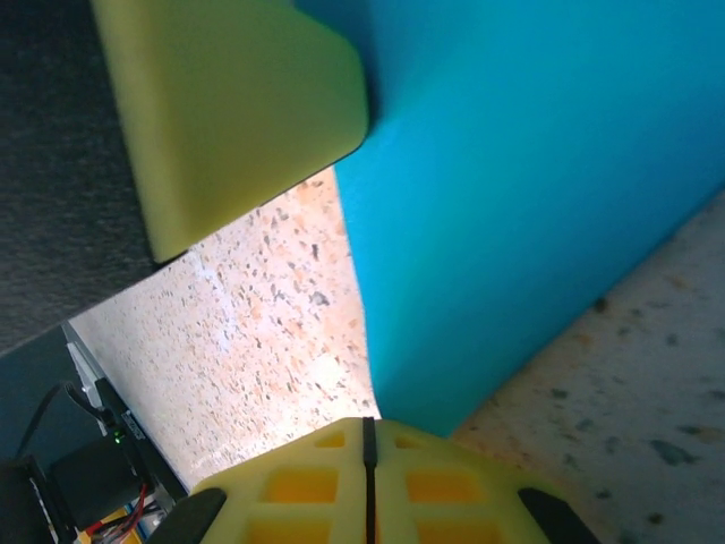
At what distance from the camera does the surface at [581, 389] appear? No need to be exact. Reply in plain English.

Close to 6 centimetres.

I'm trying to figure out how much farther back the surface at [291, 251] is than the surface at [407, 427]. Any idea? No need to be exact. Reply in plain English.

It's 2 centimetres deeper.

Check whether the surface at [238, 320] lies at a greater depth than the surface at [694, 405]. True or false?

true

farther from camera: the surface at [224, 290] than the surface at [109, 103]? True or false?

true

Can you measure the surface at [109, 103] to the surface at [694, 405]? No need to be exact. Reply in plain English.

I'd say 7 centimetres.

